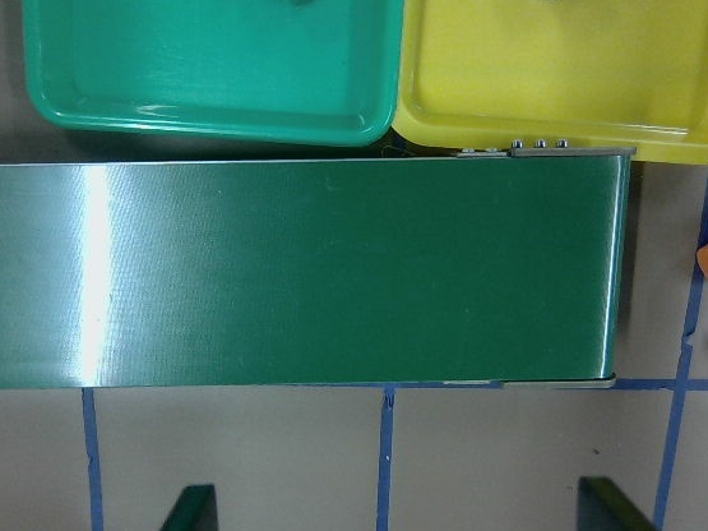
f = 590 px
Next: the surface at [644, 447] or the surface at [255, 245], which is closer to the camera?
the surface at [255, 245]
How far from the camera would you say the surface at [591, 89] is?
roughly 432 millimeters
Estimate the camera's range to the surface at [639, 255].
roughly 460 millimeters
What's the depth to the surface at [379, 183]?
roughly 378 millimeters
